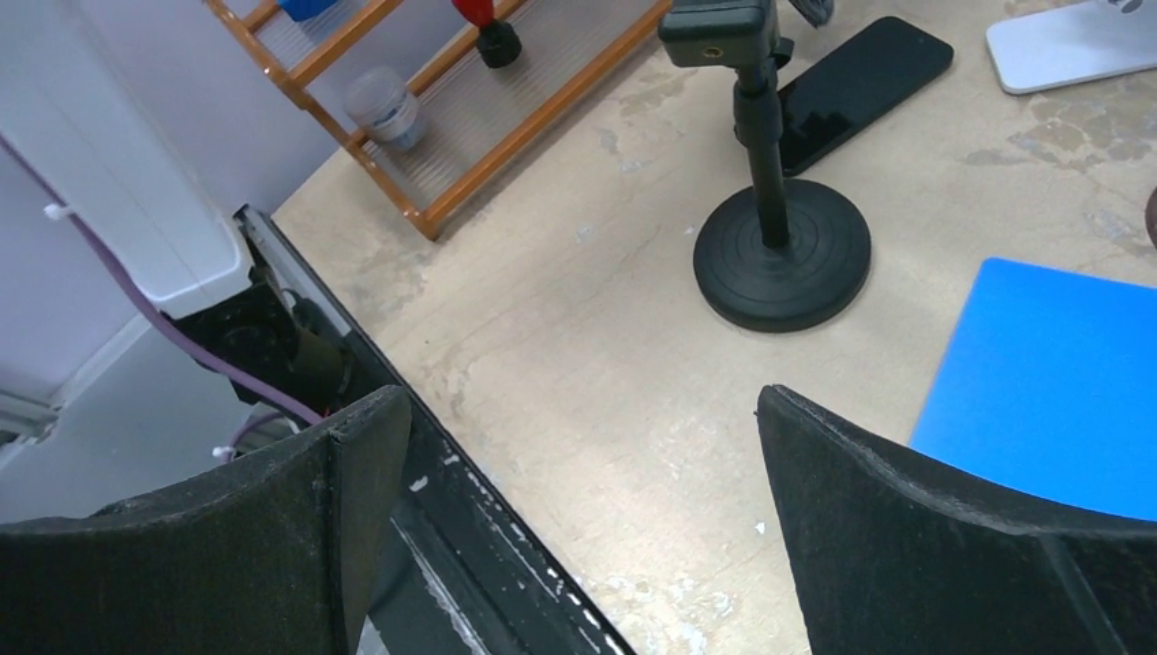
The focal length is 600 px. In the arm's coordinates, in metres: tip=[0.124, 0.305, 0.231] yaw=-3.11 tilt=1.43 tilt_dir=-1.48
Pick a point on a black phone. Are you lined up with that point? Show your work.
Black phone: at (894, 57)
Where the gripper would land if lowered vertically: (732, 550)
Gap right in the image ≈ 0.158 m
Gap up in the image ≈ 0.325 m
Image right, in the arm's axes = (cos(yaw), sin(yaw)) = (cos(-3.11), sin(-3.11)) = (-1.000, -0.032)
Image up, in the arm's axes = (-sin(yaw), cos(yaw)) = (0.032, -1.000)
Move = gap right × image right + gap up × image up = 0.158 × (-1.000, -0.032) + 0.325 × (0.032, -1.000) = (-0.148, -0.330) m
Target = tip + move = (0.124, 0.305) + (-0.148, -0.330) = (-0.024, -0.025) m
Length of the move = √((-0.148)² + (-0.330)²) = 0.362 m
Lined up (within 0.02 m)? 0.362 ≥ 0.02, so no
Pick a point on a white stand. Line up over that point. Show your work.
White stand: at (1074, 44)
Where the gripper would land if lowered vertically: (732, 550)
Gap right in the image ≈ 0.257 m
Gap up in the image ≈ 0.293 m
Image right, in the arm's axes = (cos(yaw), sin(yaw)) = (cos(-3.11), sin(-3.11)) = (-1.000, -0.032)
Image up, in the arm's axes = (-sin(yaw), cos(yaw)) = (0.032, -1.000)
Move = gap right × image right + gap up × image up = 0.257 × (-1.000, -0.032) + 0.293 × (0.032, -1.000) = (-0.248, -0.301) m
Target = tip + move = (0.124, 0.305) + (-0.248, -0.301) = (-0.124, 0.004) m
Length of the move = √((-0.248)² + (-0.301)²) = 0.390 m
Already lined up (within 0.02 m)? 0.390 ≥ 0.02, so no
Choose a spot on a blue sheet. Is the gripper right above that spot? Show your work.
Blue sheet: at (1038, 419)
Where the gripper would land if lowered vertically: (732, 550)
Gap right in the image ≈ 0.164 m
Gap up in the image ≈ 0.052 m
Image right, in the arm's axes = (cos(yaw), sin(yaw)) = (cos(-3.11), sin(-3.11)) = (-1.000, -0.032)
Image up, in the arm's axes = (-sin(yaw), cos(yaw)) = (0.032, -1.000)
Move = gap right × image right + gap up × image up = 0.164 × (-1.000, -0.032) + 0.052 × (0.032, -1.000) = (-0.162, -0.057) m
Target = tip + move = (0.124, 0.305) + (-0.162, -0.057) = (-0.038, 0.248) m
Length of the move = √((-0.162)² + (-0.057)²) = 0.172 m
Lined up (within 0.02 m)? 0.172 ≥ 0.02, so no
